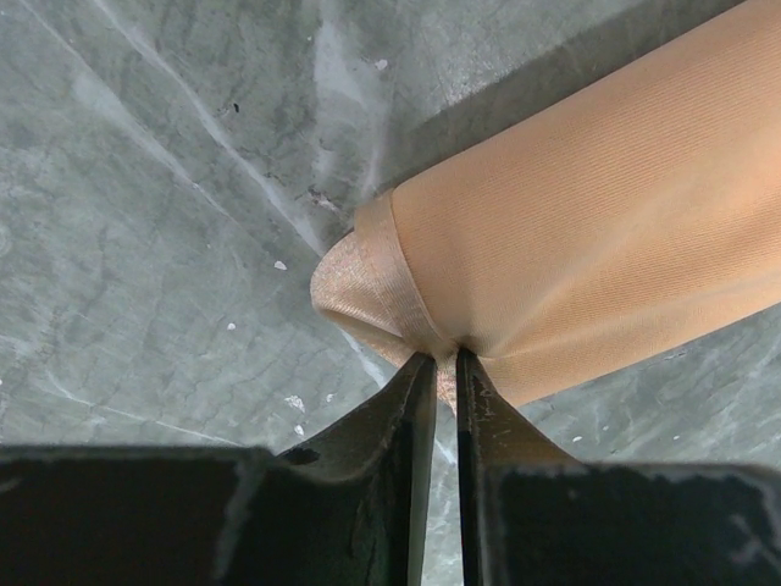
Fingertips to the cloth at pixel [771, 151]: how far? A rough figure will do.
93 millimetres.
